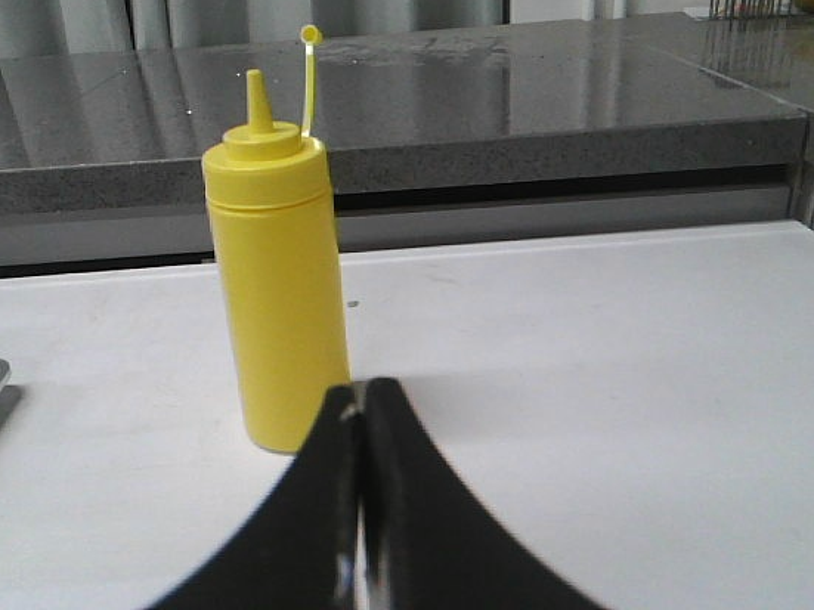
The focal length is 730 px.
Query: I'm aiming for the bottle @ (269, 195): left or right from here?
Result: Pretty sure it's left.
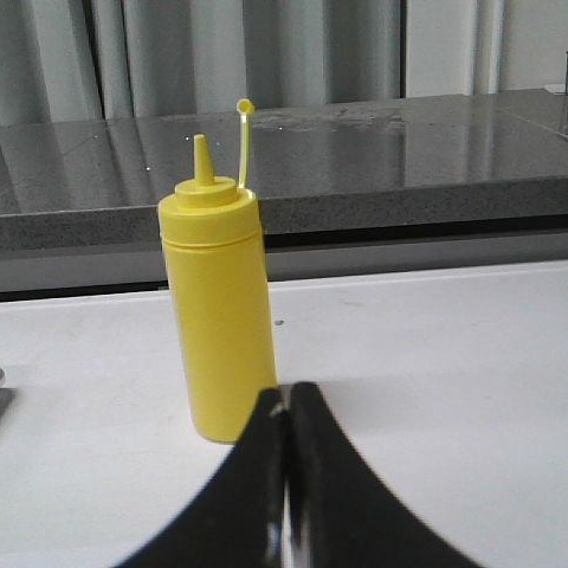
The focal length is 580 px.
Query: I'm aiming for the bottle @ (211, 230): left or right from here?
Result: Pretty sure it's left.
